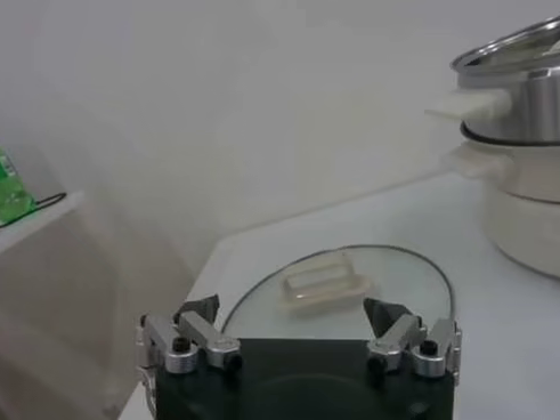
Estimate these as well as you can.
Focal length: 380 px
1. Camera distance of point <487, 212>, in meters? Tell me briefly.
Looks like 0.434 m.
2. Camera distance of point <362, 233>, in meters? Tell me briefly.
Looks like 0.609 m.
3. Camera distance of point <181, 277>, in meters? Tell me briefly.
Looks like 0.878 m.
